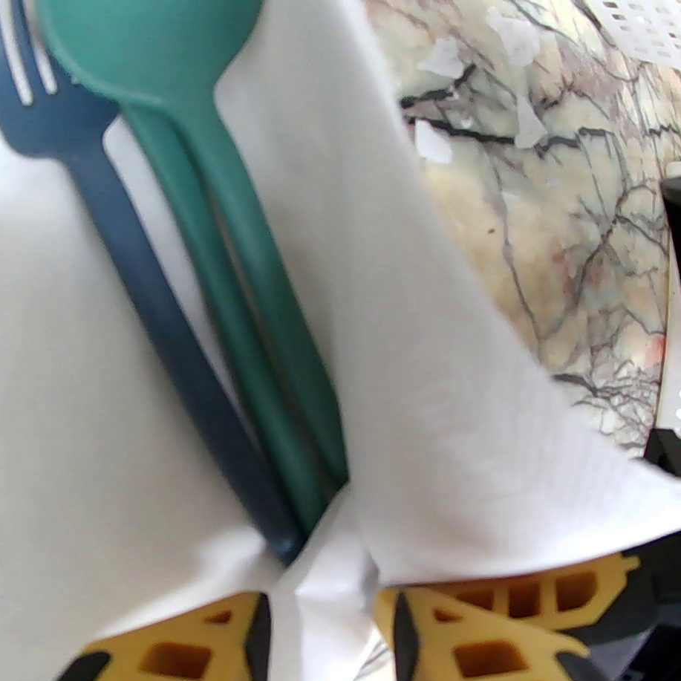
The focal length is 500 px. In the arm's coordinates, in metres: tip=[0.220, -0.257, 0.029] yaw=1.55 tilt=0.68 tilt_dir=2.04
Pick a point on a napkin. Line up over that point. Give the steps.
Napkin: pixel (69, 511)
Where the gripper would land: (254, 550)
Gap right in the image: about -0.040 m
Gap up in the image: about 0.019 m
Image right, in the arm's axes = (cos(yaw), sin(yaw)) = (cos(1.55), sin(1.55)) = (0.021, 1.000)
Image up, in the arm's axes = (-sin(yaw), cos(yaw)) = (-1.000, 0.021)
Move = gap right * image right + gap up * image up = -0.040 * (0.021, 1.000) + 0.019 * (-1.000, 0.021) = (-0.020, -0.040) m
Target = tip + move = (0.220, -0.257) + (-0.020, -0.040) = (0.200, -0.297) m
Distance to move = sqrt((-0.020)^2 + (-0.040)^2) = 0.045 m
Lined up already (within 0.02 m)? 0.045 >= 0.02, so no
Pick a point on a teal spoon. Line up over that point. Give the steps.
Teal spoon: pixel (194, 38)
Where the gripper would land: (254, 550)
Gap right in the image: about -0.017 m
Gap up in the image: about 0.108 m
Image right, in the arm's axes = (cos(yaw), sin(yaw)) = (cos(1.55), sin(1.55)) = (0.021, 1.000)
Image up, in the arm's axes = (-sin(yaw), cos(yaw)) = (-1.000, 0.021)
Move = gap right * image right + gap up * image up = -0.017 * (0.021, 1.000) + 0.108 * (-1.000, 0.021) = (-0.108, -0.015) m
Target = tip + move = (0.220, -0.257) + (-0.108, -0.015) = (0.112, -0.272) m
Distance to move = sqrt((-0.108)^2 + (-0.015)^2) = 0.109 m
Lined up already (within 0.02 m)? 0.109 >= 0.02, so no
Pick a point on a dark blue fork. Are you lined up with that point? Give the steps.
Dark blue fork: pixel (62, 125)
Where the gripper would land: (254, 550)
Gap right in the image: about -0.039 m
Gap up in the image: about 0.089 m
Image right, in the arm's axes = (cos(yaw), sin(yaw)) = (cos(1.55), sin(1.55)) = (0.021, 1.000)
Image up, in the arm's axes = (-sin(yaw), cos(yaw)) = (-1.000, 0.021)
Move = gap right * image right + gap up * image up = -0.039 * (0.021, 1.000) + 0.089 * (-1.000, 0.021) = (-0.090, -0.037) m
Target = tip + move = (0.220, -0.257) + (-0.090, -0.037) = (0.130, -0.294) m
Distance to move = sqrt((-0.090)^2 + (-0.037)^2) = 0.097 m
Lined up (within 0.02 m)? 0.097 >= 0.02, so no
